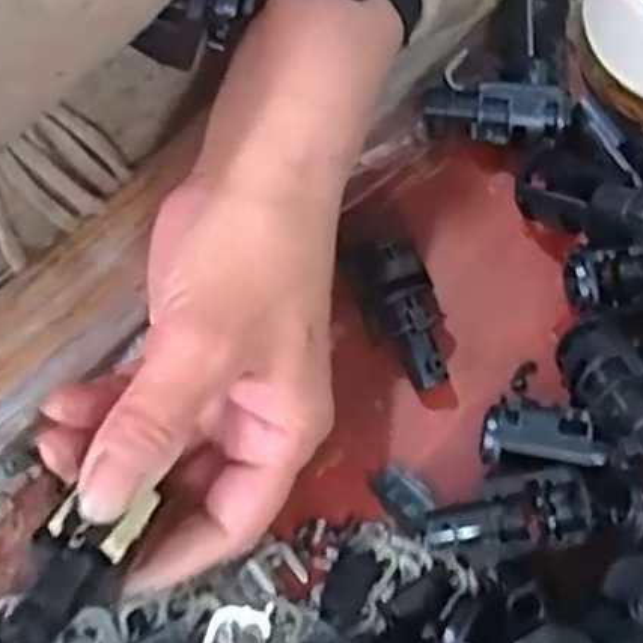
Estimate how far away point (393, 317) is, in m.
0.290
